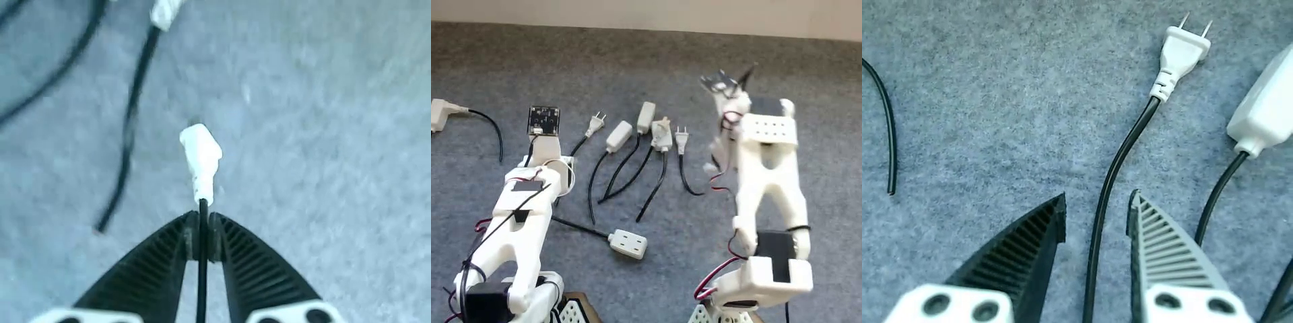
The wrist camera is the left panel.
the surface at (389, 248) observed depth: 21.7 centimeters
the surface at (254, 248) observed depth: 10.2 centimeters
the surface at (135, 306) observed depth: 8.0 centimeters
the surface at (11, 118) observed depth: 18.2 centimeters
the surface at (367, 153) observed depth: 19.2 centimeters
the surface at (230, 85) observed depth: 17.7 centimeters
